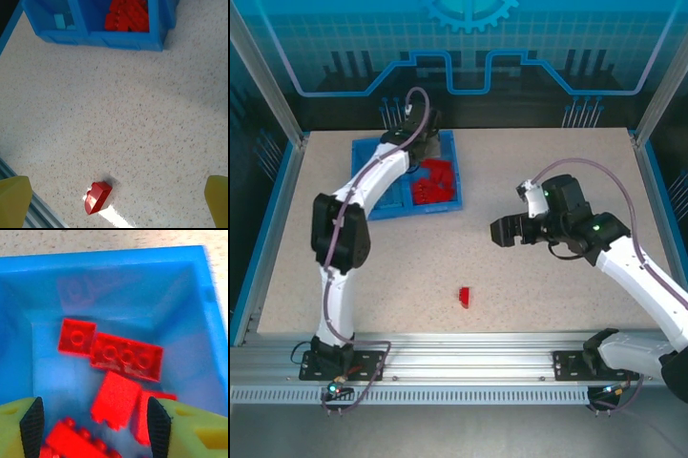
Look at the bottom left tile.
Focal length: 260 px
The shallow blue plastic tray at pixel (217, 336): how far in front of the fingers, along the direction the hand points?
2.7 inches in the pointing direction.
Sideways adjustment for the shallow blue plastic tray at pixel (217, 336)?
Estimate: 2.9 inches to the right.
